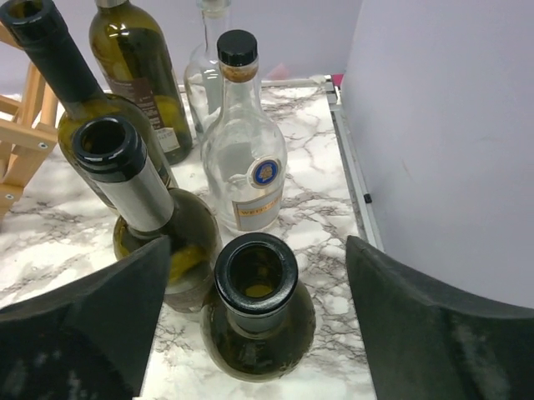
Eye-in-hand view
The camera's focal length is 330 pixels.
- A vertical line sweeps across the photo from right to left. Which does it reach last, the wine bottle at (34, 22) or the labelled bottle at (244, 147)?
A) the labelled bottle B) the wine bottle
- B
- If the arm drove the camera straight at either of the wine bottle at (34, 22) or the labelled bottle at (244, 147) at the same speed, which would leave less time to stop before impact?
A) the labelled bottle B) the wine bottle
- B
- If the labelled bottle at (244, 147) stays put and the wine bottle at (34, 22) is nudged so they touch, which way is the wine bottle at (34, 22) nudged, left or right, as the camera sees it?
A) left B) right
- B
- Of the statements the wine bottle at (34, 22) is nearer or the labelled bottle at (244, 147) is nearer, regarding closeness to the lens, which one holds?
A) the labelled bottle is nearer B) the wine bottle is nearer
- B
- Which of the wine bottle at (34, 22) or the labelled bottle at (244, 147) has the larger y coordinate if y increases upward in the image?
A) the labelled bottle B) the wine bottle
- B
